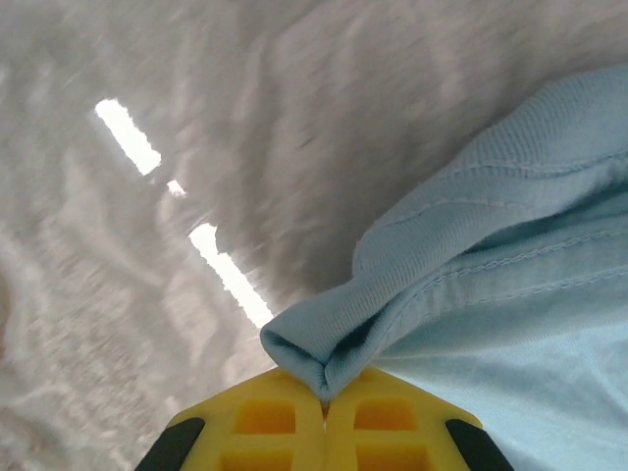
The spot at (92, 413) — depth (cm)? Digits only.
12
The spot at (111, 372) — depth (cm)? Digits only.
11
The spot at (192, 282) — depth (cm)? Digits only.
10
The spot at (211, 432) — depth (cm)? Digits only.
6
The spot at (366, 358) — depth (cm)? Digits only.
8
